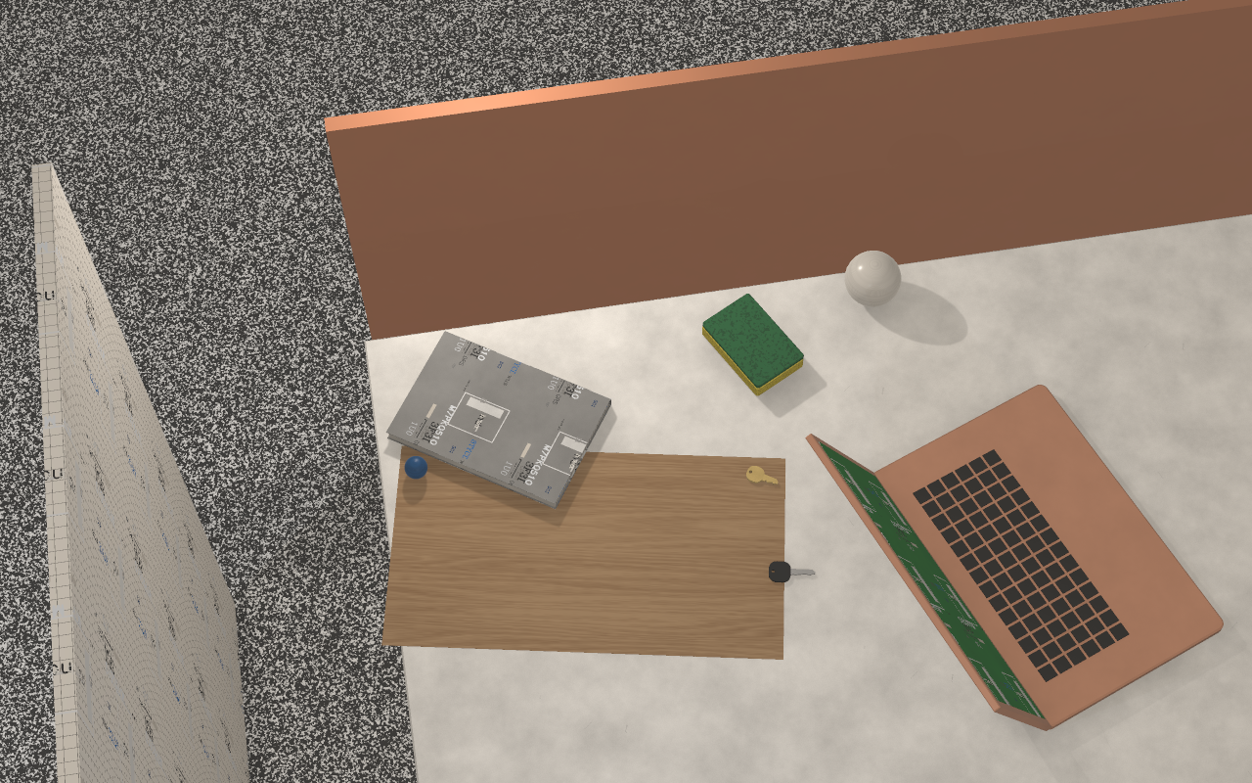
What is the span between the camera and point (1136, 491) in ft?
8.507

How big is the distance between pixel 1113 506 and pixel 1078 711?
251 mm

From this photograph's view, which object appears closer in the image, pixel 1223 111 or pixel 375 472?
pixel 1223 111

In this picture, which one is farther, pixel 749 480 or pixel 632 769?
pixel 749 480

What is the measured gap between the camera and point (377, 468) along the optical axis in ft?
11.227

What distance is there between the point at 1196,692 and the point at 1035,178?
84.9 cm

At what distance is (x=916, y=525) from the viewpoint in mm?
2563

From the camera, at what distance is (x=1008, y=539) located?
2.552 m

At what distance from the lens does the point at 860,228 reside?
3.102 m

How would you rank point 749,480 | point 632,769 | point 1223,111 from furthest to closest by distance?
point 1223,111, point 749,480, point 632,769

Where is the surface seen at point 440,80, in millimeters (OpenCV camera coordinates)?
(-306, -513, 3759)

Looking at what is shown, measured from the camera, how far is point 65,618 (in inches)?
81.64

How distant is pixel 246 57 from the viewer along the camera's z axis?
3.786 meters

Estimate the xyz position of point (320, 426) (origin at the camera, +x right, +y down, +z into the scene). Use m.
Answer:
(-0.464, 0.053, 3.457)

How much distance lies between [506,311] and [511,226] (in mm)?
215

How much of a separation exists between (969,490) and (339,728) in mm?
1088

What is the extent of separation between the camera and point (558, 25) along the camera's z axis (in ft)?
12.498
